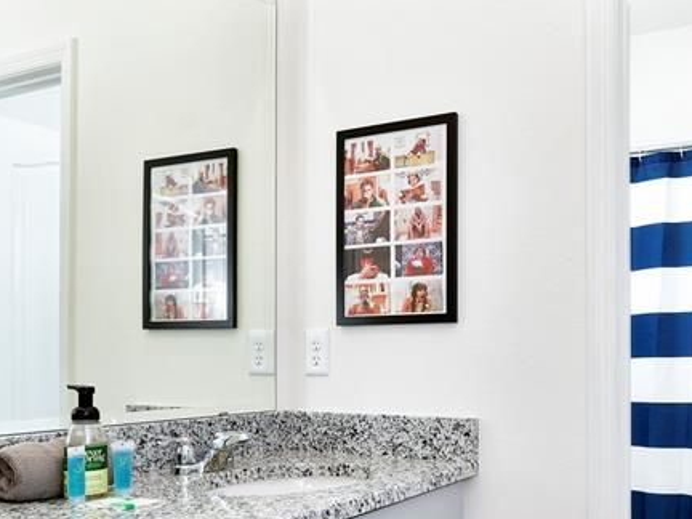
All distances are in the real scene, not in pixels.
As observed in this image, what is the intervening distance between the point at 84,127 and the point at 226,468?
78 cm

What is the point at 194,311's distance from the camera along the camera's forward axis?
1.88 meters

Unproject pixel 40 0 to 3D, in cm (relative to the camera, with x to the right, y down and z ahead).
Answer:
(-57, -48, 164)

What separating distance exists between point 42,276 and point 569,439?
3.69ft

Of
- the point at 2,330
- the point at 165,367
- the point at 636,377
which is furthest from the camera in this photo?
the point at 636,377

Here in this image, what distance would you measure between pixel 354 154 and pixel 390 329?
1.50 ft

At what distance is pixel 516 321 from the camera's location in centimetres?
162

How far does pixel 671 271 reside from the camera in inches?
99.2

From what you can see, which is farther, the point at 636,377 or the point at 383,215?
the point at 636,377

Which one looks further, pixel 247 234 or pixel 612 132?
pixel 247 234

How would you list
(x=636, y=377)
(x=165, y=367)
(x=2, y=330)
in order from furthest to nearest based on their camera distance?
(x=636, y=377)
(x=165, y=367)
(x=2, y=330)

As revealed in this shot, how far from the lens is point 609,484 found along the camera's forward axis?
1.44 m

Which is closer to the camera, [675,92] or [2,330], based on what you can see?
[2,330]

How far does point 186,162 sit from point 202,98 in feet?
0.56

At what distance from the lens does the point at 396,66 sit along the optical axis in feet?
6.27

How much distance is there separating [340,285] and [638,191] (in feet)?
4.45

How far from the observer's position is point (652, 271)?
2.56 m

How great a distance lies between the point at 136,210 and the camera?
1.82 meters

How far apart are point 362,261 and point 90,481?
829mm

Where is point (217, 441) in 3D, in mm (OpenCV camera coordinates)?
(-279, 415, 1683)

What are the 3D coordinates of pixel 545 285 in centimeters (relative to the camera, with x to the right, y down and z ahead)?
(45, 6, 159)

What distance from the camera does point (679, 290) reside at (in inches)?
98.3

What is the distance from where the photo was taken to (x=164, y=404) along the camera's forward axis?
1.79 m
